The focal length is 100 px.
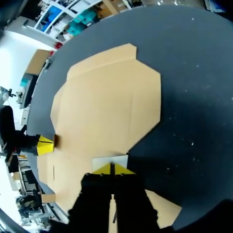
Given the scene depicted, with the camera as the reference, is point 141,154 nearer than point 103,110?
Yes

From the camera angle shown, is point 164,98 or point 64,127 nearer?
point 164,98

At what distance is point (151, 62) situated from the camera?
0.127m

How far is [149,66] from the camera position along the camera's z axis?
12.7 cm

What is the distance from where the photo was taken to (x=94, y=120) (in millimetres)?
157

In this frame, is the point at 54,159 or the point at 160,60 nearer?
the point at 160,60

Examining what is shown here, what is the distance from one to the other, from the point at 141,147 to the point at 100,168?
0.053 m

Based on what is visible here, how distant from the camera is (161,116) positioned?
109 mm

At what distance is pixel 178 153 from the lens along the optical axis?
9.0cm

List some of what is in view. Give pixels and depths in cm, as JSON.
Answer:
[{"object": "box", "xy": [105, 107], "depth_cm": 15.1}]

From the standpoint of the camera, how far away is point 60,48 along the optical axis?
0.406m

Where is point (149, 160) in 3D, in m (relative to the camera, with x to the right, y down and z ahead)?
(0.039, 0.050, 0.104)

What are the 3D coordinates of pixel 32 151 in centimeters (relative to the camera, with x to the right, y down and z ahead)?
(-17.5, 6.8, 14.8)

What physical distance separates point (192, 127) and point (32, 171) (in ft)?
2.088

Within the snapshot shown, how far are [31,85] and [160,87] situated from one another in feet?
4.244

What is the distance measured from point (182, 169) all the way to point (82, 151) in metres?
0.150

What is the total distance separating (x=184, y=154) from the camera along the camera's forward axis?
8.6 cm

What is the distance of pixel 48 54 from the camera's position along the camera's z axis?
839 millimetres
